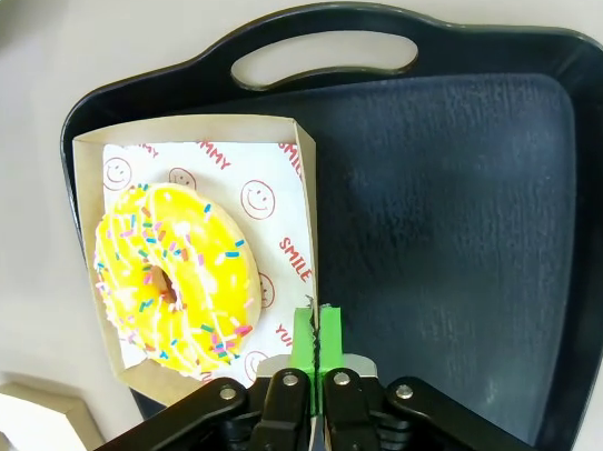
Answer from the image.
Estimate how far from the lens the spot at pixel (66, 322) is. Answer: The depth is 26.3 centimetres.
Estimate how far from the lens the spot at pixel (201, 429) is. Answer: The depth is 8.7 centimetres.
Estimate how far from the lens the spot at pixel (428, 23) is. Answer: The depth is 14.4 centimetres.
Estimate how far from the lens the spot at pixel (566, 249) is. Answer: The depth is 18.5 centimetres.
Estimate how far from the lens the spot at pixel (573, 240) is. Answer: The depth is 18.3 centimetres.
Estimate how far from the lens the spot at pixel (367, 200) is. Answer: The depth is 19.6 centimetres.
